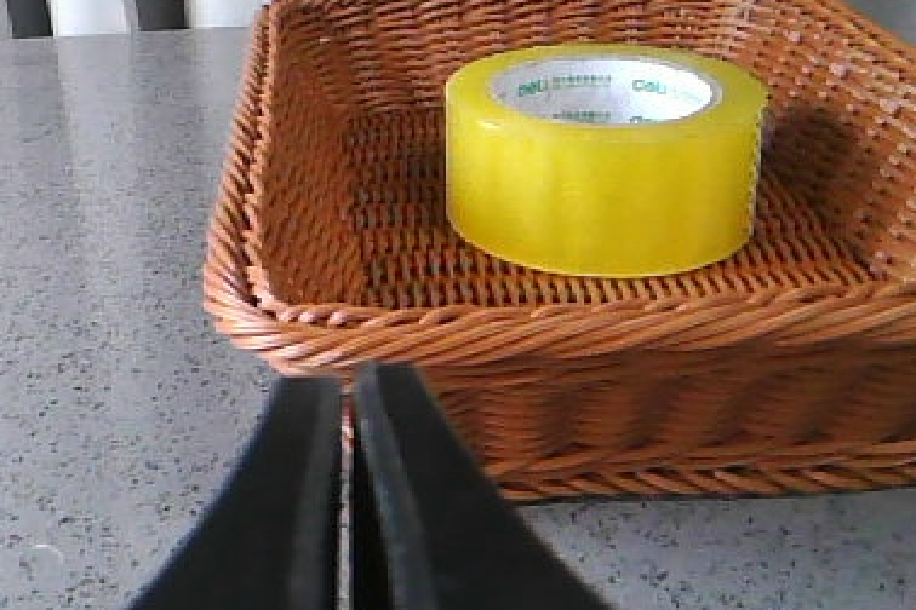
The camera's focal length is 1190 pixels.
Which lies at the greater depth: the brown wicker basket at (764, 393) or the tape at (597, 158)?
tape

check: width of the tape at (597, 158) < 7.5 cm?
no

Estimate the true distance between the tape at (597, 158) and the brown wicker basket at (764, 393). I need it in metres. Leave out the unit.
0.110

